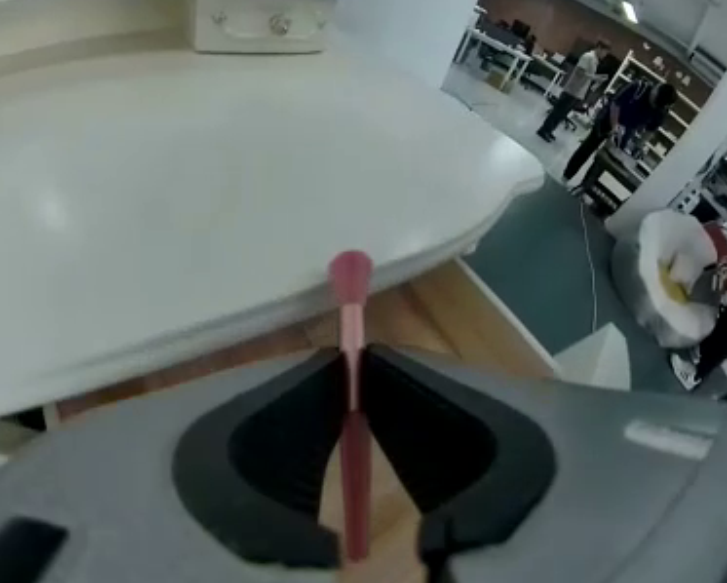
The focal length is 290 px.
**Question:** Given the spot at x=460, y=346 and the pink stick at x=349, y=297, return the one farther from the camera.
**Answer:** The spot at x=460, y=346, it's more distant.

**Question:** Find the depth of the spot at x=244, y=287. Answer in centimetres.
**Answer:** 13.1 centimetres.

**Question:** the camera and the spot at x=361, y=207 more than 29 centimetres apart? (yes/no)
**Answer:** no

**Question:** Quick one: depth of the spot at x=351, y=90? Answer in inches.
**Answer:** About 10.3 inches from the camera.

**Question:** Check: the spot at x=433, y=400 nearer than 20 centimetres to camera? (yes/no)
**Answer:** yes

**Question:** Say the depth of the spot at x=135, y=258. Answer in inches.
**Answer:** It's roughly 4.5 inches from the lens.

